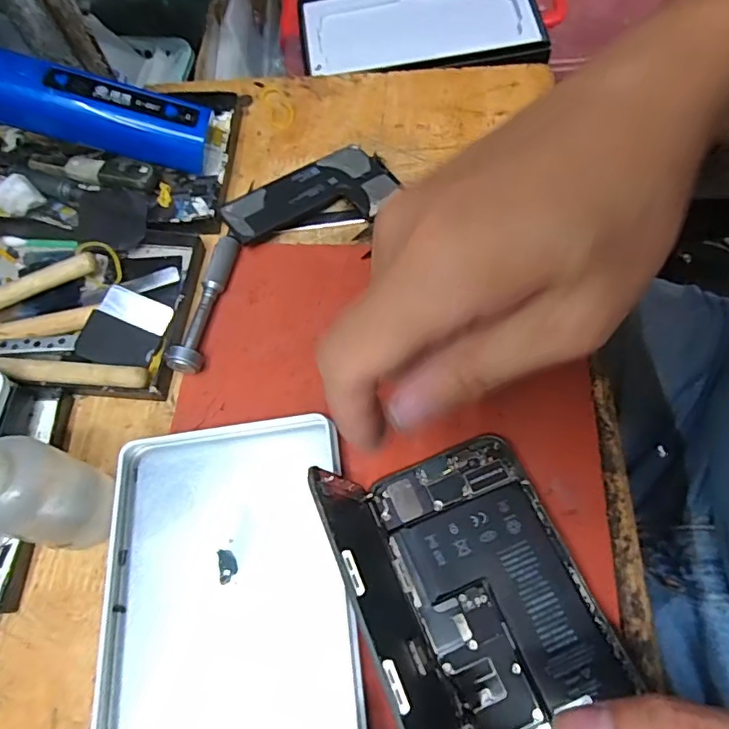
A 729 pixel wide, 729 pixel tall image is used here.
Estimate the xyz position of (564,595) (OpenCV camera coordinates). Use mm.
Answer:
(81, 93, 218)

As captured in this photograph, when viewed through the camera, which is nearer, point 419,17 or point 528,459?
point 528,459

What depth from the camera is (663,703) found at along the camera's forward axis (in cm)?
15.4

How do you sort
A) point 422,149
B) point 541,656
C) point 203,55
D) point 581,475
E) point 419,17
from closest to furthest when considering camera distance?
point 541,656, point 581,475, point 422,149, point 419,17, point 203,55

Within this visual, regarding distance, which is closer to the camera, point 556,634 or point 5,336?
point 556,634

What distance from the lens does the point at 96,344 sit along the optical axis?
0.278 meters

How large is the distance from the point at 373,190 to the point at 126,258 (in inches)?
5.87

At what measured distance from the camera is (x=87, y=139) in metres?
0.309

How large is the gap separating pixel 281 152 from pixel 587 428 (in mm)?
246

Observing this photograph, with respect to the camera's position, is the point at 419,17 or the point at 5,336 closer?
the point at 5,336

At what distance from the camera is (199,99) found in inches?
13.74

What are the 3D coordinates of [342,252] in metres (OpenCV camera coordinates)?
(-0.013, -0.064, 0.304)

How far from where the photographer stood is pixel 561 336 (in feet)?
0.512

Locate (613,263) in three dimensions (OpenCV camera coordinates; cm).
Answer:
(6.8, -2.8, 14.8)

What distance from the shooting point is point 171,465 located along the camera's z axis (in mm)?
258

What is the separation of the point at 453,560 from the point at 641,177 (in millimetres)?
161

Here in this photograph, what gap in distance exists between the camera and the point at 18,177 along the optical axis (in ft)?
1.019

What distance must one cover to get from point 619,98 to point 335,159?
20.2cm

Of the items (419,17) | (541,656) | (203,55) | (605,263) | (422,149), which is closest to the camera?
(605,263)

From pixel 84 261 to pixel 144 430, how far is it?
0.099 meters

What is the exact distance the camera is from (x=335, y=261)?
301 mm

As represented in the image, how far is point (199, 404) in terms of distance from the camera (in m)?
0.272

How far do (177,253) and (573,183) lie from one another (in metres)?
0.236
